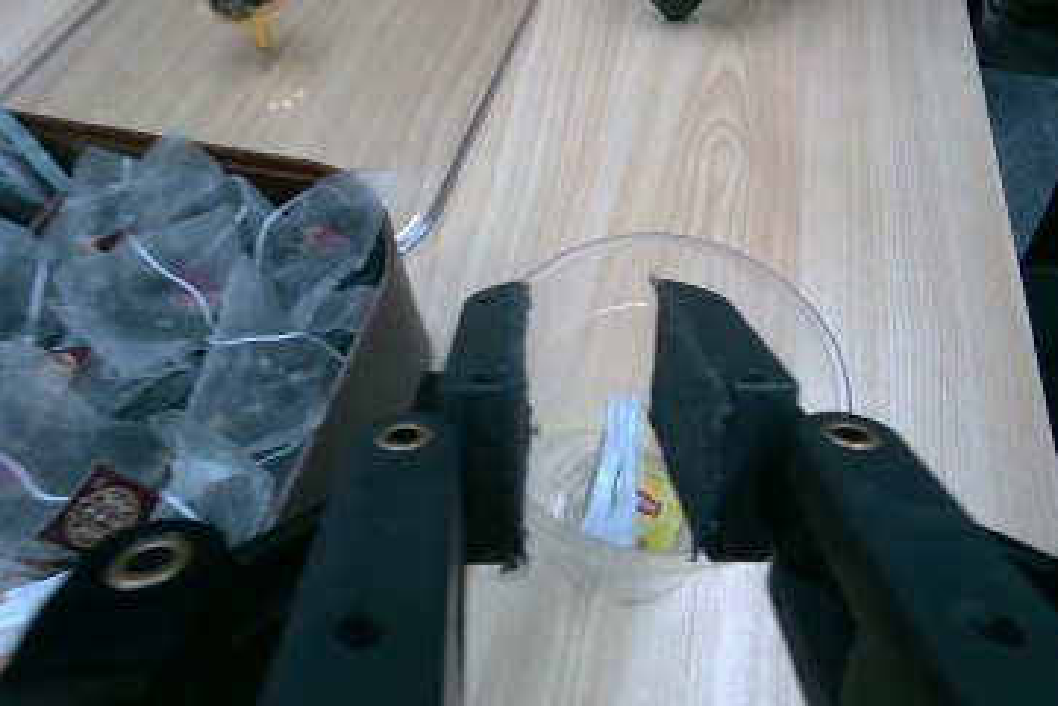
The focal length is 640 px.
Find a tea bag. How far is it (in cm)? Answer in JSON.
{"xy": [221, 486], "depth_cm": 14.9}
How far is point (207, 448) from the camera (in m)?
0.155
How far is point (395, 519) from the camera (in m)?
0.063
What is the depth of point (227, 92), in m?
0.317
